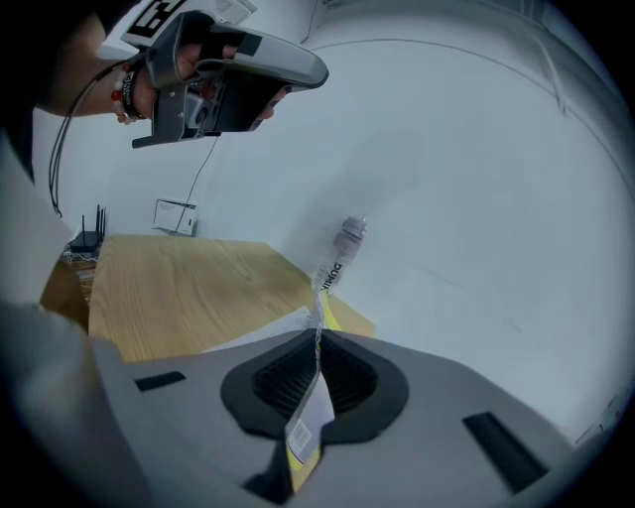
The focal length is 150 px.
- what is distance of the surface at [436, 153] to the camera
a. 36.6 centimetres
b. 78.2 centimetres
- a
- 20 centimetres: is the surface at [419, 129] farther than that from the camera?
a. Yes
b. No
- a
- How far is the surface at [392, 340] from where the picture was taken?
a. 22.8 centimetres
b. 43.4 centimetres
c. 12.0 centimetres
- b
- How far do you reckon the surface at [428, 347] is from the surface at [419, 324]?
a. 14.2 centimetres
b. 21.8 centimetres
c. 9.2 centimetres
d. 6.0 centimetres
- c
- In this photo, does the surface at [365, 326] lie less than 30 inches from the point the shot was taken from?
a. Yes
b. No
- a
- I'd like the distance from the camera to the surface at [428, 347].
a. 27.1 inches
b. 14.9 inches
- b
